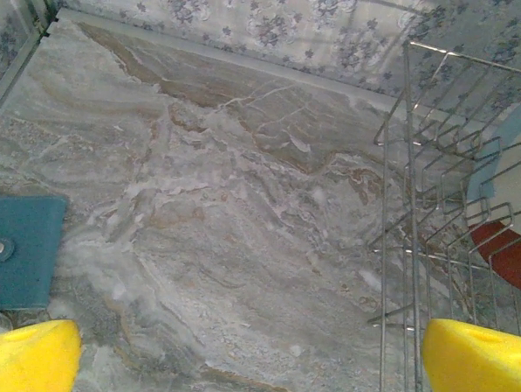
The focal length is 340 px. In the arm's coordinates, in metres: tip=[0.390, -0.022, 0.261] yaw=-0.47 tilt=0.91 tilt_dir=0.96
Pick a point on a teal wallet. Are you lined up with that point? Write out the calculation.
Teal wallet: at (11, 249)
Going straight down, the gripper lands at: (202, 364)
Offset right in the image ≈ -0.175 m
Offset up in the image ≈ 0.089 m
Image right, in the arm's axes = (cos(yaw), sin(yaw)) = (cos(-0.47), sin(-0.47)) = (0.892, -0.453)
Image up, in the arm's axes = (-sin(yaw), cos(yaw)) = (0.453, 0.892)
Move = offset right * image right + offset up * image up = -0.175 * (0.892, -0.453) + 0.089 * (0.453, 0.892) = (-0.116, 0.159) m
Target = tip + move = (0.390, -0.022) + (-0.116, 0.159) = (0.274, 0.137) m
Length of the move = sqrt((-0.116)^2 + 0.159^2) = 0.197 m
Lined up (within 0.02 m)? 0.197 >= 0.02, so no
